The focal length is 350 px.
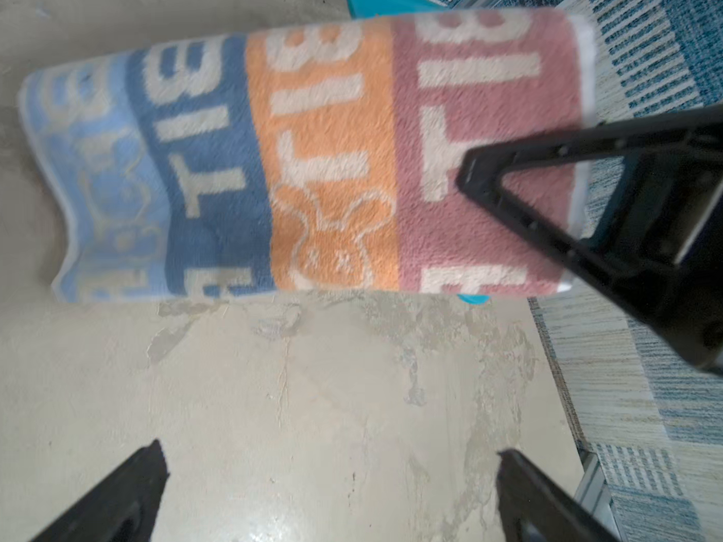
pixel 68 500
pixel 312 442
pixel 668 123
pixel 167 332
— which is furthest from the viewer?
pixel 312 442

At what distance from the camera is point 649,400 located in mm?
552

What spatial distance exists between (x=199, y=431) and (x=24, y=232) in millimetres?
152

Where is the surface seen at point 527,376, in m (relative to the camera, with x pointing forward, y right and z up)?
(0.524, 0.235, -0.143)

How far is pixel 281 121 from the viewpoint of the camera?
0.515 ft

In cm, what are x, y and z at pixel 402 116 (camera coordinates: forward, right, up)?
(15.1, 1.7, 6.3)

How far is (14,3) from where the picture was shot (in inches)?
7.93

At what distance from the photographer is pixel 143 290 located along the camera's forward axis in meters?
0.178

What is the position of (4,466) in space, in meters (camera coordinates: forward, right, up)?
(0.156, -0.179, -0.092)

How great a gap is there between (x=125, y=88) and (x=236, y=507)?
0.796 ft

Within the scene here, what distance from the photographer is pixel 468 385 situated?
1.398ft

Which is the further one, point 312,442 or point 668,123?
point 312,442

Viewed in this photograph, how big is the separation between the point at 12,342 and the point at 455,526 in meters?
0.395

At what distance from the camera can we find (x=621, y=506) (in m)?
0.606

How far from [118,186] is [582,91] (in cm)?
21.7

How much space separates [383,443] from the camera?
1.048 ft

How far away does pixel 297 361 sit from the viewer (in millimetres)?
280

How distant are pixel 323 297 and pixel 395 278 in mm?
153

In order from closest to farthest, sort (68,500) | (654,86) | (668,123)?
1. (668,123)
2. (68,500)
3. (654,86)

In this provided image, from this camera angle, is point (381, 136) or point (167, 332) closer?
point (381, 136)

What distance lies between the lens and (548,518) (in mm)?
82

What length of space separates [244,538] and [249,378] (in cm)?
9.6

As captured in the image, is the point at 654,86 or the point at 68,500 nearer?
the point at 68,500
